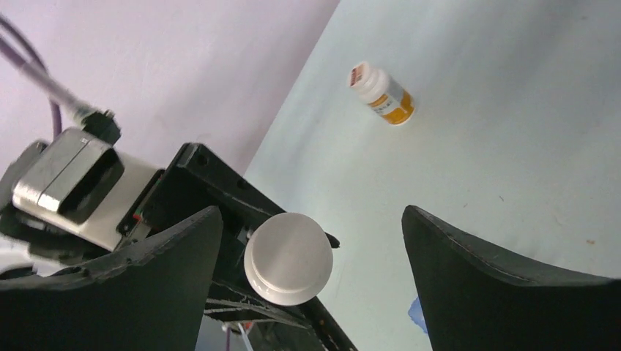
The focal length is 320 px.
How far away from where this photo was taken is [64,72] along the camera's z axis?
1.896 ft

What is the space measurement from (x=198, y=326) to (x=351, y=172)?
407 mm

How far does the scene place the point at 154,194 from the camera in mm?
199

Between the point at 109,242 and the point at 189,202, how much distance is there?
52mm

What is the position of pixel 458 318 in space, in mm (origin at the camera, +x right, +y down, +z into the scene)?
(43, 42, 92)

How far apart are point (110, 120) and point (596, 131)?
39.2 centimetres

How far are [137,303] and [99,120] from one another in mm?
136

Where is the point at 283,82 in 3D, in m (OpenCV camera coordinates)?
(-0.073, -0.235, 0.786)

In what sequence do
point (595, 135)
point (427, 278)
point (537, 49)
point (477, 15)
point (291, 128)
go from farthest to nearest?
point (291, 128) → point (477, 15) → point (537, 49) → point (595, 135) → point (427, 278)

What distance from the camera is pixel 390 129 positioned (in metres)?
0.477

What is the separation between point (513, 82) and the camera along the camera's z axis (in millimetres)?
362

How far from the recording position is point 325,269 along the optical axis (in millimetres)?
162

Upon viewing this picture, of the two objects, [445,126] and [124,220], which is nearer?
[124,220]

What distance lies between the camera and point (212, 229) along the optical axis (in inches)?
5.30

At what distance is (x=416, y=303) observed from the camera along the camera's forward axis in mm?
352

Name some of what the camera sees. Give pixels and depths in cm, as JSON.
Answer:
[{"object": "orange label", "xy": [381, 93], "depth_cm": 41.1}]

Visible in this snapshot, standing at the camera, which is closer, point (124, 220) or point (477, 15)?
point (124, 220)

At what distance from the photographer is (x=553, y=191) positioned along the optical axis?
29.6 cm
